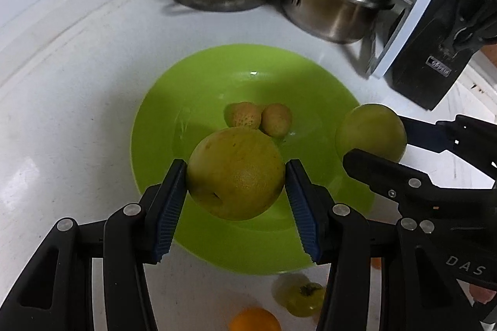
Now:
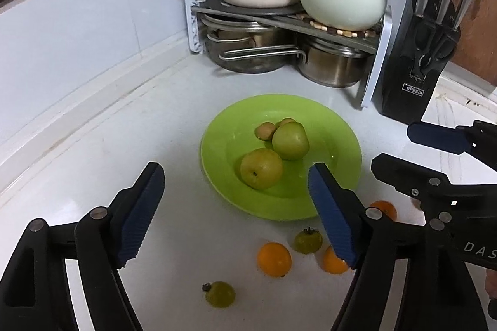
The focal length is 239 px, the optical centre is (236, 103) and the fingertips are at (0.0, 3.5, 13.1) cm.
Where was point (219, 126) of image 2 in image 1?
[166, 91]
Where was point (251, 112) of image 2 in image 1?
[213, 70]
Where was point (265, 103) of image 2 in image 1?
[236, 56]
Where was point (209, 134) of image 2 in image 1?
[149, 104]
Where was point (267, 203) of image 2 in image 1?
[240, 242]
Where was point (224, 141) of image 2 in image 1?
[172, 118]
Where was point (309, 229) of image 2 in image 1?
[308, 286]
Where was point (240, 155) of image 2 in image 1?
[193, 138]
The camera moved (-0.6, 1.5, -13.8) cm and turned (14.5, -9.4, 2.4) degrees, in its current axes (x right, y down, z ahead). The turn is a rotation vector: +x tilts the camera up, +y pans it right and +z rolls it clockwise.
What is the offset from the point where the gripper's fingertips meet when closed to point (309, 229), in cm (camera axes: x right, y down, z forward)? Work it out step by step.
Same point in image 1: (308, 286)
Lens distortion: too large to triangulate
Estimated depth ≈ 21.4 cm
Right of the camera ≈ 7.6 cm
Down from the camera ≈ 13.0 cm
Offset = (right, down, depth) - fingertips = (7.6, 13.0, 21.4) - (0.0, 3.5, 13.1) = (7.6, 9.5, 8.3) cm
Between the fingers? no
